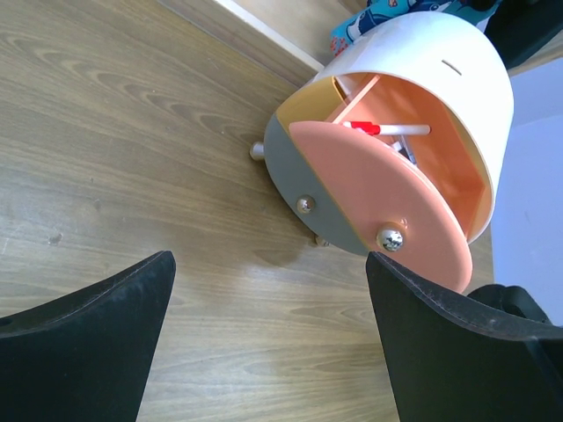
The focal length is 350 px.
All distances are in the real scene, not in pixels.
[request] Please determine how far apart the spot at column 483, row 77 and the spot at column 522, row 304 are.
[reply] 0.262 m
[request] Determine the distance from the spot at column 496, row 221 to the spot at column 277, row 197.
[reply] 0.770 m
[request] From the camera, how far is the spot at column 269, row 76?
[reply] 0.488 m
[request] Of the spot at column 381, row 43 and the spot at column 548, row 202, is the latter farther from the camera? Write 1 for yes and 0 for no.
[reply] 1
[request] From where this photo was taken, how far away is the spot at column 496, row 221?
[reply] 0.948 m
